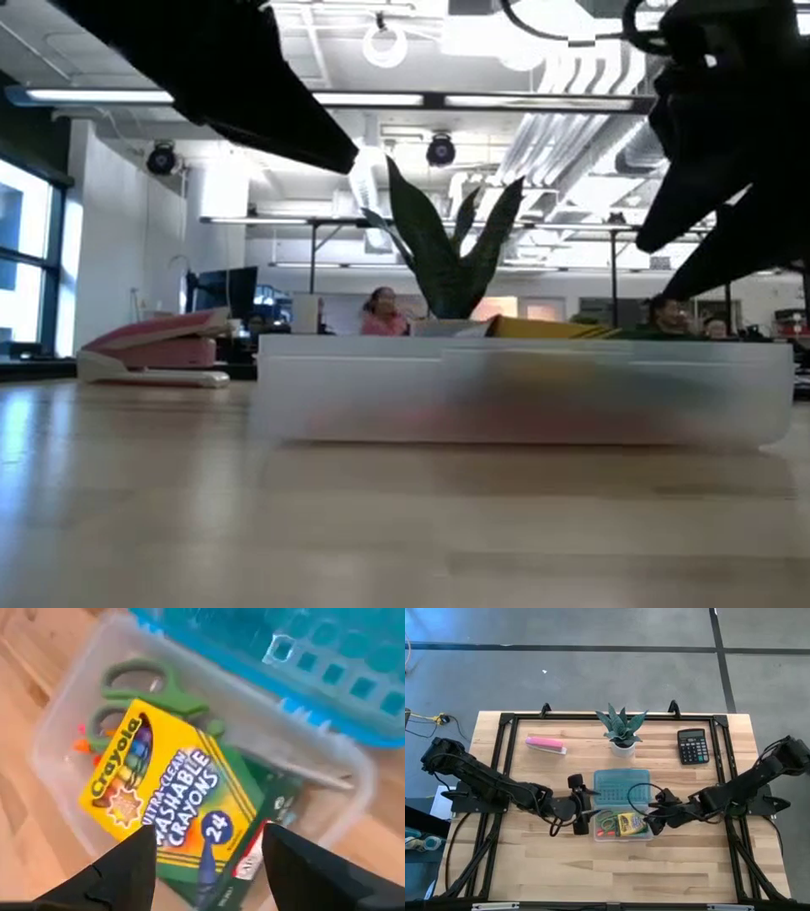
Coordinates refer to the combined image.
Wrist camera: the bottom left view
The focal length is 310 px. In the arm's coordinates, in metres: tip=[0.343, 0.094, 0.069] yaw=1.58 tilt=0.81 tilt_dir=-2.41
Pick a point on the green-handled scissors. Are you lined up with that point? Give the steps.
Green-handled scissors: at (135, 685)
Spot straight below the gripper: (284, 841)
Offset right in the picture ≈ -0.103 m
Offset up in the picture ≈ 0.120 m
Picture right, in the arm's axes = (cos(yaw), sin(yaw)) = (cos(1.58), sin(1.58)) = (-0.009, 1.000)
Picture up, in the arm's axes = (-sin(yaw), cos(yaw)) = (-1.000, -0.009)
Move = offset right × picture right + offset up × picture up = -0.103 × (-0.009, 1.000) + 0.120 × (-1.000, -0.009) = (-0.119, -0.104) m
New position = tip + move = (0.343, 0.094) + (-0.119, -0.104) = (0.224, -0.010) m
Length of the move = √((-0.119)² + (-0.104)²) = 0.158 m
Lined up (within 0.02 m)? 0.158 ≥ 0.02, so no
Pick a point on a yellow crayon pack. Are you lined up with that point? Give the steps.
Yellow crayon pack: at (169, 806)
Spot straight below the gripper: (284, 841)
Offset right in the picture ≈ -0.044 m
Offset up in the picture ≈ 0.018 m
Picture right, in the arm's axes = (cos(yaw), sin(yaw)) = (cos(1.58), sin(1.58)) = (-0.009, 1.000)
Picture up, in the arm's axes = (-sin(yaw), cos(yaw)) = (-1.000, -0.009)
Move = offset right × picture right + offset up × picture up = -0.044 × (-0.009, 1.000) + 0.018 × (-1.000, -0.009) = (-0.018, -0.044) m
New position = tip + move = (0.343, 0.094) + (-0.018, -0.044) = (0.325, 0.050) m
Length of the move = √((-0.018)² + (-0.044)²) = 0.048 m
Lined up (within 0.02 m)? 0.048 ≥ 0.02, so no
